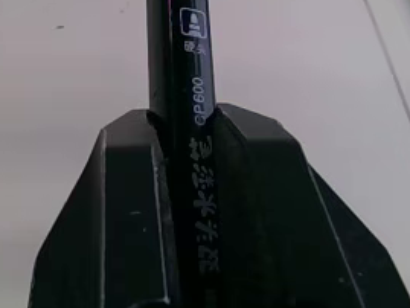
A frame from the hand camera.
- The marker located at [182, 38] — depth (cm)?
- 9.7 centimetres
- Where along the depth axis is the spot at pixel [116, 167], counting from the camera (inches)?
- 2.9 inches
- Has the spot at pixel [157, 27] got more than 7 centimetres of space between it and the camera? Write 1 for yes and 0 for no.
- 1
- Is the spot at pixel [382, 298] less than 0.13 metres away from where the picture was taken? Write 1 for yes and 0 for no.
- 1
